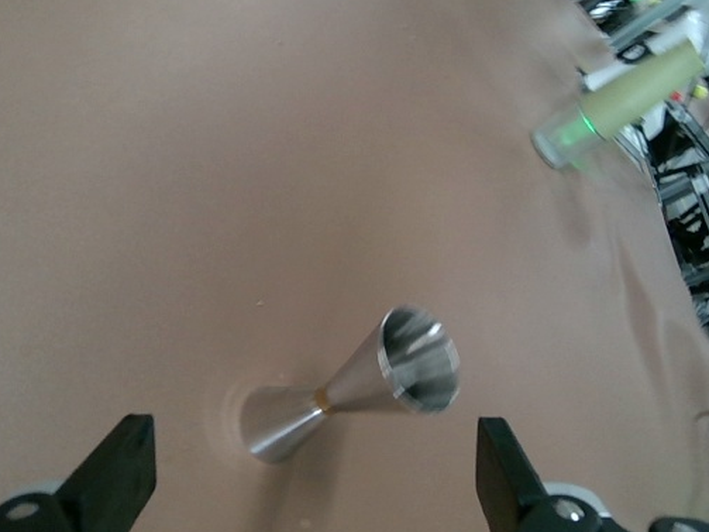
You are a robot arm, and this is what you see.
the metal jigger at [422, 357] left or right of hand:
right
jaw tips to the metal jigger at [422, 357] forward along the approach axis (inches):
3.6
